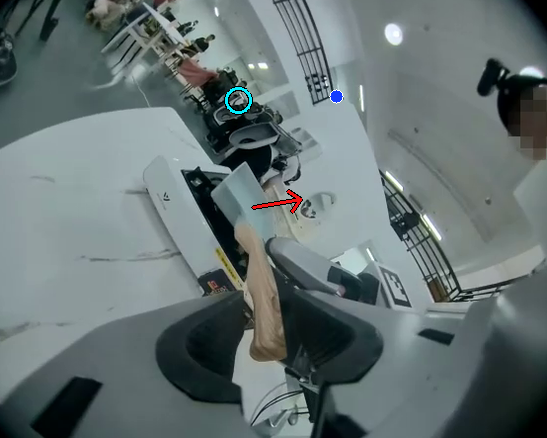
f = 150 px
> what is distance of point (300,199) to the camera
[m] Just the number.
2.5
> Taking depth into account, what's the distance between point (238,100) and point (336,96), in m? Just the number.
3.0
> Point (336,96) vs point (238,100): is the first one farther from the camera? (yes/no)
Yes
